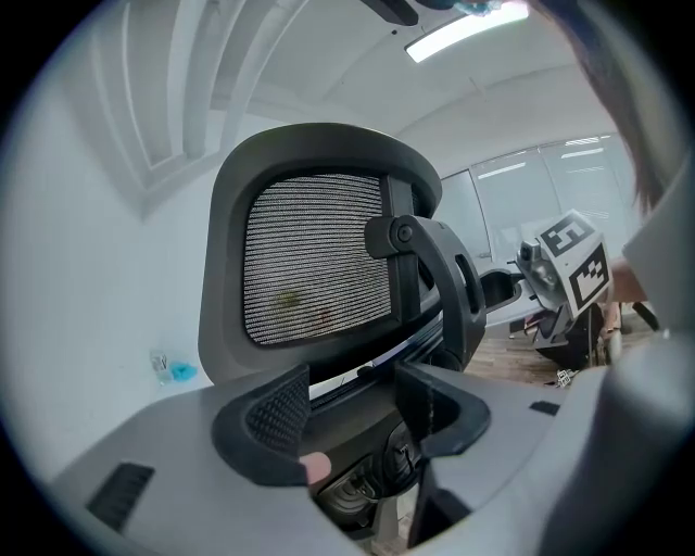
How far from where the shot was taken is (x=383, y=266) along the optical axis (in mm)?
119

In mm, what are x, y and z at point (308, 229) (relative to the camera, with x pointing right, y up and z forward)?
(-27, 34, 108)

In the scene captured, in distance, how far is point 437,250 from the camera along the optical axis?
0.096m

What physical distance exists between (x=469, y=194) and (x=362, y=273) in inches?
108.38

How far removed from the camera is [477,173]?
1.720 m

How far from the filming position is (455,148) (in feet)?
5.442

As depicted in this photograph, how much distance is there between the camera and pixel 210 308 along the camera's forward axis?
8.7 cm

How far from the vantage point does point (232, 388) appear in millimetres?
52

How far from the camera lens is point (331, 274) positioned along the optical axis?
11.0cm

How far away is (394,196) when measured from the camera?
11.2cm

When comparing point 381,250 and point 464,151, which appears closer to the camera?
point 381,250

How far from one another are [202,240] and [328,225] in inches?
35.37

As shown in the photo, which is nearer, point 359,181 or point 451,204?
point 359,181

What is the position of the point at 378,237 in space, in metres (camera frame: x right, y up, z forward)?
(0.021, 0.030, 0.112)

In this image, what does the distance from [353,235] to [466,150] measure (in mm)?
2802

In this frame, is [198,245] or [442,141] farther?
[442,141]

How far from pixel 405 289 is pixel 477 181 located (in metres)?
2.789
